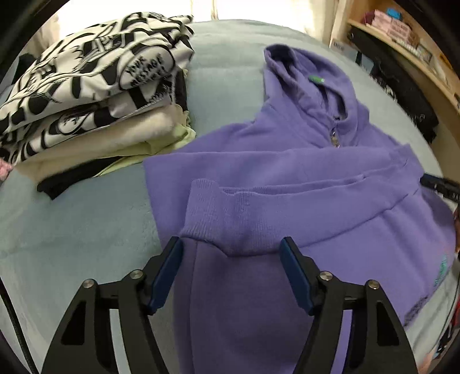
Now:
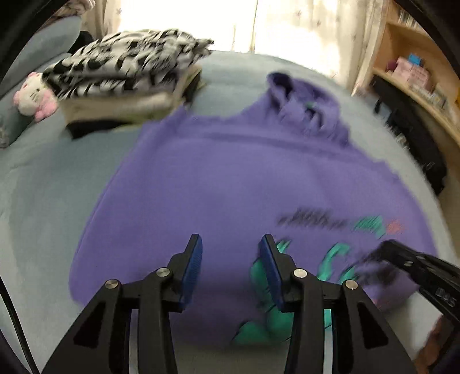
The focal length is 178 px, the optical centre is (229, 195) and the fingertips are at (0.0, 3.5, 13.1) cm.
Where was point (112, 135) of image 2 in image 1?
[102, 178]
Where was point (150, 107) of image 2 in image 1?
[146, 135]
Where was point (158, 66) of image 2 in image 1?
[145, 73]
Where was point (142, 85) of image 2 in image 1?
[124, 108]
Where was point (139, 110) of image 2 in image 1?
[130, 141]
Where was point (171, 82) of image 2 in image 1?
[167, 91]
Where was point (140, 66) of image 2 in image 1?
[112, 79]
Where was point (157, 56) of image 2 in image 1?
[137, 60]
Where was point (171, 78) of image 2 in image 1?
[166, 86]
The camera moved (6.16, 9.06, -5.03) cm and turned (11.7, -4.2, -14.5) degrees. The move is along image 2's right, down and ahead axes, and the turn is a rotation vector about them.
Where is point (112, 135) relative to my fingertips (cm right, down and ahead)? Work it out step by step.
In image 1: (102, 178)
Lens distortion: too large to triangulate
Depth ≈ 24.5 cm
Right of the camera ≈ -20.0 cm
Down from the camera ≈ -10.4 cm
Offset = (right, down, depth) − fingertips = (-20.0, -10.4, 24.5) − (0.0, 3.5, 13.1) = (-20.0, -13.9, 11.4) cm
Between the fingers? no
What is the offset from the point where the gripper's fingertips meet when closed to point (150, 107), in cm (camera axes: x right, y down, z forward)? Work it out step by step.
In image 1: (146, 135)
Lens distortion: too large to triangulate
Depth ≈ 23.4 cm
Right of the camera ≈ -12.3 cm
Down from the camera ≈ -13.7 cm
Offset = (right, down, depth) − fingertips = (-12.3, -13.7, 23.4) − (0.0, 3.5, 13.1) = (-12.3, -17.2, 10.3) cm
Between the fingers? no
